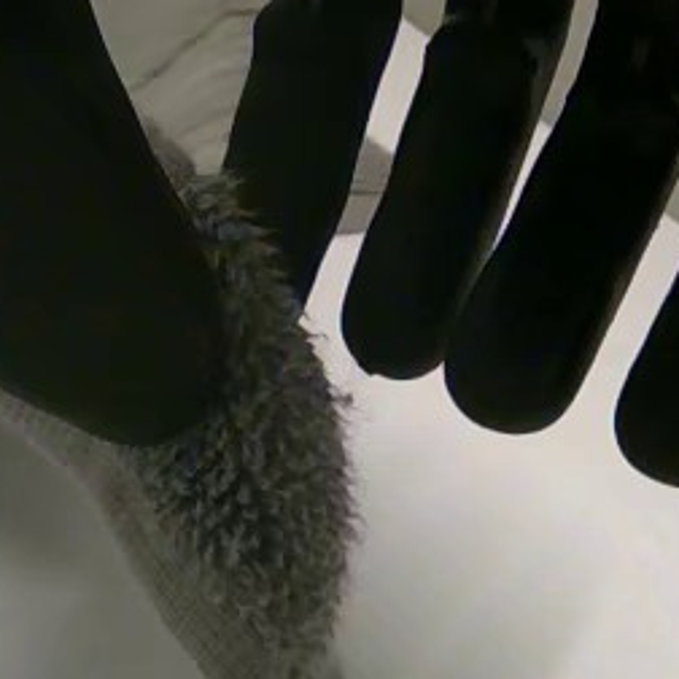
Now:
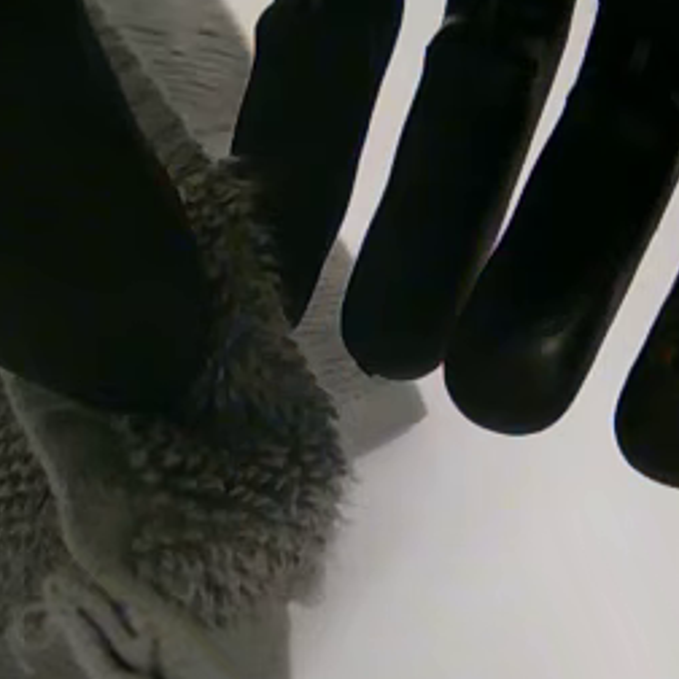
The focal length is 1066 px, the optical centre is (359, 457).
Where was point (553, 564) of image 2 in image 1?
out of view
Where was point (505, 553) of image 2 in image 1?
out of view
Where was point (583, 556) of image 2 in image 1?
out of view
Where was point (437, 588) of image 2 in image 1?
out of view
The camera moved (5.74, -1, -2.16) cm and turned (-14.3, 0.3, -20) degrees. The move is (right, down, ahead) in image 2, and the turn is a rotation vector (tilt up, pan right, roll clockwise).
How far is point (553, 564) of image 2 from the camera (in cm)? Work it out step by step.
Match in image 1: out of view, so can't triangulate
Estimated depth ≈ 34.1 cm
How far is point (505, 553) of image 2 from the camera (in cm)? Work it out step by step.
Match in image 1: out of view, so can't triangulate
Estimated depth ≈ 32.7 cm
